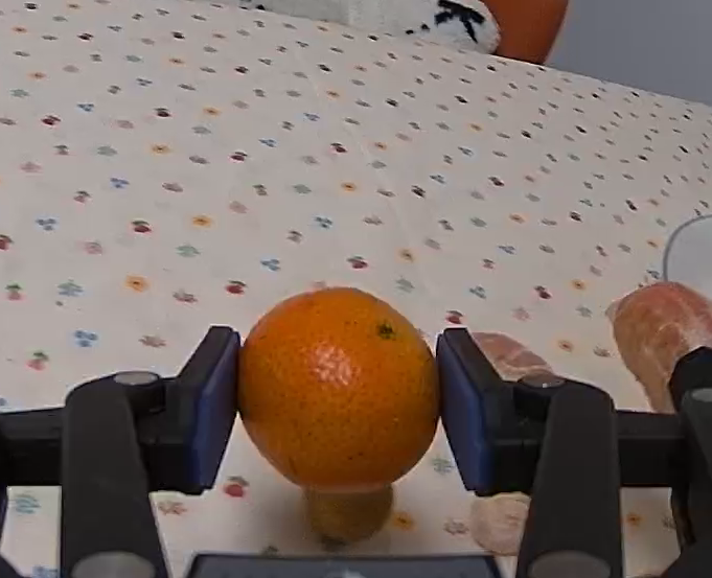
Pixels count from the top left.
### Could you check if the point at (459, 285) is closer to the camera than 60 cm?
yes

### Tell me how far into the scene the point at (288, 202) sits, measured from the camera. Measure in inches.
About 13.3 in.

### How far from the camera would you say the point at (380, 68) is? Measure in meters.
Around 0.468 m.

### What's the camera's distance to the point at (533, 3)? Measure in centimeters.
It's roughly 70.0 cm from the lens.

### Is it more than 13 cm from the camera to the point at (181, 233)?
yes

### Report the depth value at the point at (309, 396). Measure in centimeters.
It's about 13.4 cm away.

